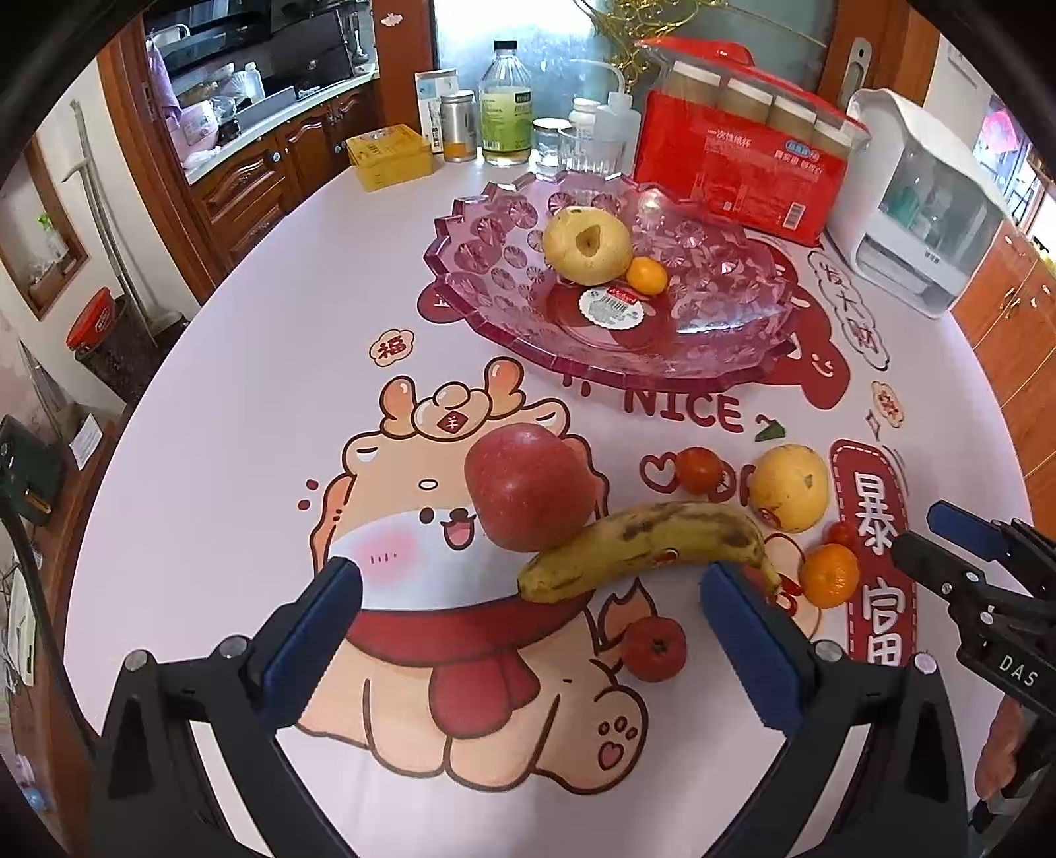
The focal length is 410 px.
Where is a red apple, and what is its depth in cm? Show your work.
Pixel: (533, 493)
Edges: (510, 424), (552, 547)
Apparent size = sqrt((552 - 510)^2 + (547 - 424)^2) = 130 px
Real size ≈ 6.1 cm
Distance = focal length * real size / apparent size = 410 * 6.1 / 130 = 19.2 cm
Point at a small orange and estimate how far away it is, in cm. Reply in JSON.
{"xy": [826, 573], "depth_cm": 18.3}
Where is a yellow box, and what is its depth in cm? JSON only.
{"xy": [390, 156], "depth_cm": 41.8}
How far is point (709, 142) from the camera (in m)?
0.324
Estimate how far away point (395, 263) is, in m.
0.354
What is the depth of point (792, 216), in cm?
38.2
